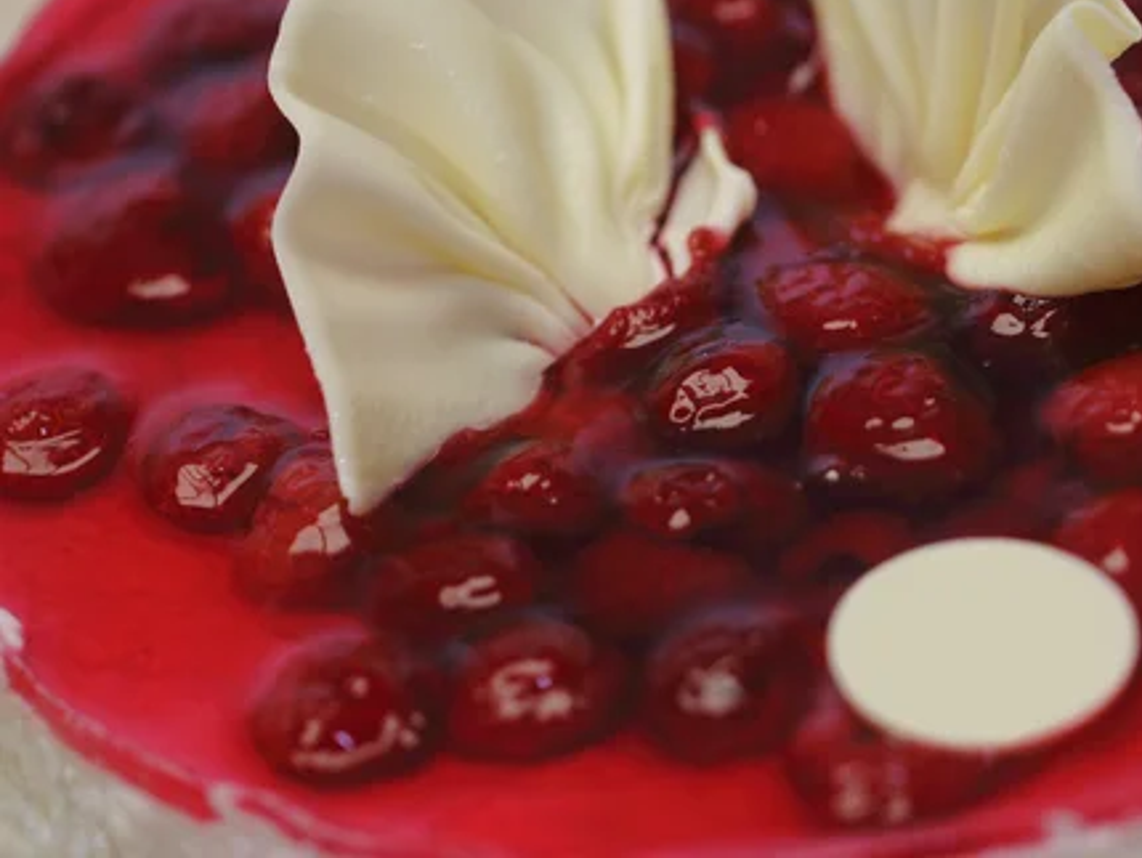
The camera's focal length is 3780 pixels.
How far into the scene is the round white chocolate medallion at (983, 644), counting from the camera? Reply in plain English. Looks like 37.7 centimetres.
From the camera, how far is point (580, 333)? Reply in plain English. Point (580, 333) sits about 42.4 centimetres away.
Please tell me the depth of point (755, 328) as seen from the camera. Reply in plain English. Estimated at 41.5 centimetres.
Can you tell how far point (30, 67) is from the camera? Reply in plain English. Somewhere near 49.2 centimetres.
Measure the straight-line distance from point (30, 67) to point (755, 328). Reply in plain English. The distance is about 12.7 centimetres.
